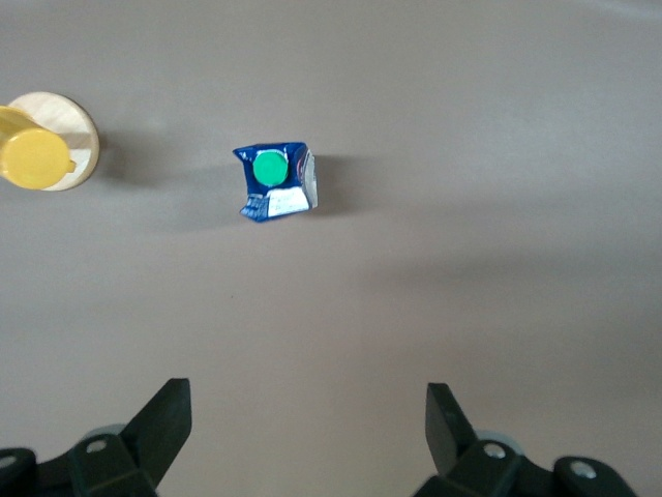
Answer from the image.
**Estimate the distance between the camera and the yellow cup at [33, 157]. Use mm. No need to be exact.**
Looks like 415 mm.

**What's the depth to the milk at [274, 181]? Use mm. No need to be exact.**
It's roughly 371 mm from the lens.

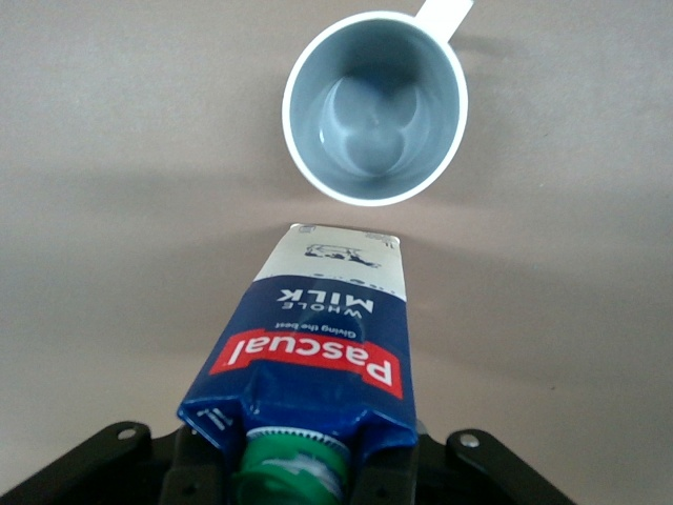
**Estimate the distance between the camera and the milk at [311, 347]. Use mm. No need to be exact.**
Looks like 122 mm.

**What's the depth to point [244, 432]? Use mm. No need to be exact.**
It's roughly 109 mm from the lens.

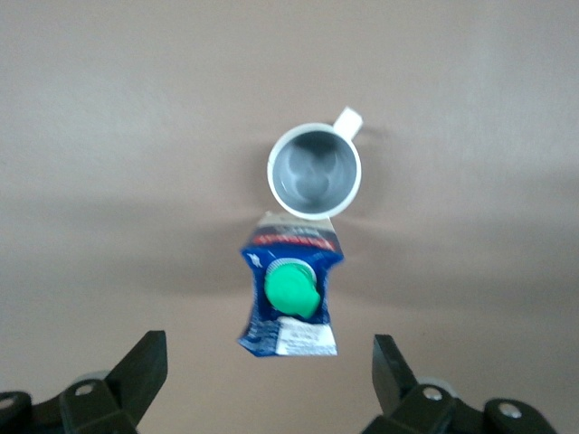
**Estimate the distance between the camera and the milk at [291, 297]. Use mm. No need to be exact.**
Looks like 237 mm.

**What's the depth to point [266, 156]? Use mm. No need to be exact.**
It's roughly 405 mm from the lens.

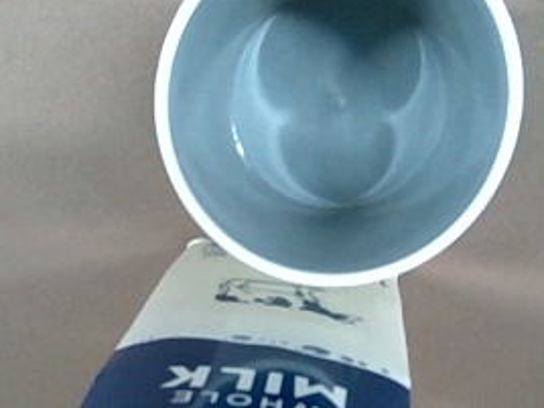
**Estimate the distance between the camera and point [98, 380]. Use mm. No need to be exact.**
Looks like 154 mm.

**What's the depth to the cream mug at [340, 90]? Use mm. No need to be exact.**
It's roughly 271 mm from the lens.

